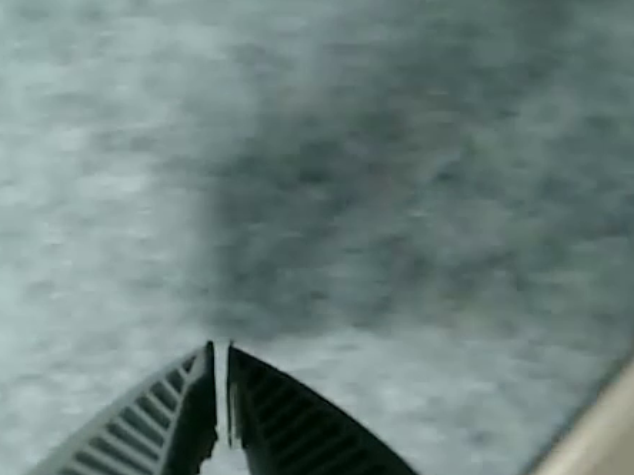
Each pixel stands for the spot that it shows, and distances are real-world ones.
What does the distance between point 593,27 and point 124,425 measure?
4.93 inches

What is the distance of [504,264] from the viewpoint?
16.5cm

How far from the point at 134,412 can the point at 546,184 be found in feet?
0.353

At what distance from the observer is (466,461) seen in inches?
7.40

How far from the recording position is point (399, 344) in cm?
17.1

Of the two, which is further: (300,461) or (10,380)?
(10,380)

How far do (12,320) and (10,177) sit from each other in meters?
0.037

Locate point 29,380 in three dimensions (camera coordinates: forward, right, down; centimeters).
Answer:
(16.4, -7.5, 3.7)

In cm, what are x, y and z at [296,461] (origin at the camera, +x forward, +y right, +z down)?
(9.7, -0.3, 3.4)

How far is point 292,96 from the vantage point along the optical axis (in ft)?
0.476

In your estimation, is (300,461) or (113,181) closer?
(300,461)

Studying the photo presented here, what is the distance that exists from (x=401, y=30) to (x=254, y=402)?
84mm

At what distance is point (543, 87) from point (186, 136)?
8.0 centimetres

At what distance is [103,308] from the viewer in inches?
6.25

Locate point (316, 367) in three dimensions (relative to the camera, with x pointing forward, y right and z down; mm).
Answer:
(171, 0, 34)

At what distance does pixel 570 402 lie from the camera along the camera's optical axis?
0.600 ft

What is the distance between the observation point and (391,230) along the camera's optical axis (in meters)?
0.159

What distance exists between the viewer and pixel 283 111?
14.6 centimetres

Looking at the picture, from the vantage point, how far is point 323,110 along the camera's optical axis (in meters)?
0.147

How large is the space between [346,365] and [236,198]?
0.054m

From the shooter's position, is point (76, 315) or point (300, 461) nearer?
point (300, 461)
